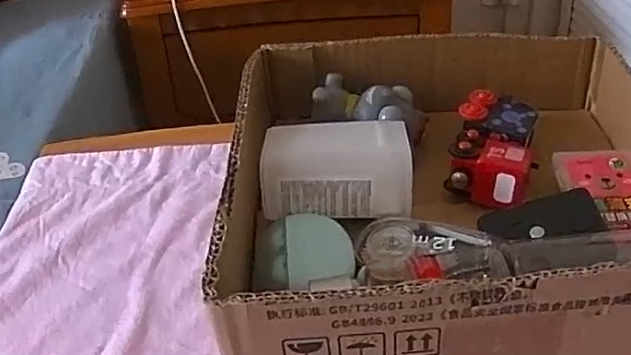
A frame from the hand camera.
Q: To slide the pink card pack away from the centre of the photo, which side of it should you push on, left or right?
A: Left
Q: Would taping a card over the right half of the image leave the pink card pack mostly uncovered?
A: No
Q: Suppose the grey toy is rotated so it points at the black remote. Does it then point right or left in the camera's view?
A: Right
